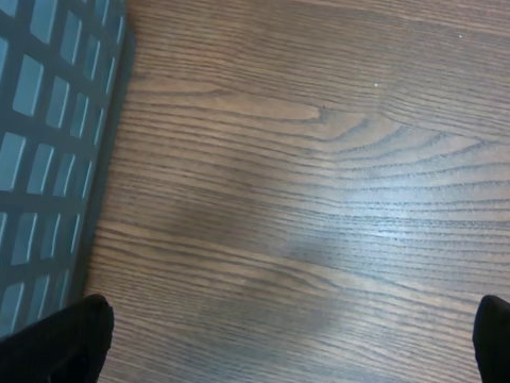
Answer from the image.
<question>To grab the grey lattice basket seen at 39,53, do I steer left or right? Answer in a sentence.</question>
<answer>Aligning the TCP with the grey lattice basket seen at 39,53 requires a shift to the left.</answer>
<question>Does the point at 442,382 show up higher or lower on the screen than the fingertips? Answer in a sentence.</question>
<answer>The point at 442,382 is lower in the image.</answer>
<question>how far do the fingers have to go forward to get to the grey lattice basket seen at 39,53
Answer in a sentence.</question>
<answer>The grey lattice basket seen at 39,53 lies ahead of the gripper tips, along the gripper axis, by 10.4 centimeters.</answer>
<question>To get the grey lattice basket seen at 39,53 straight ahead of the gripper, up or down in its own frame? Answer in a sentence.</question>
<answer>In the tool frame, pointing straight at the grey lattice basket seen at 39,53 requires the gripper to move up.</answer>
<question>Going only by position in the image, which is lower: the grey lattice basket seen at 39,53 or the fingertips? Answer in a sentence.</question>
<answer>In the image, the fingertips appear lower than the grey lattice basket seen at 39,53.</answer>
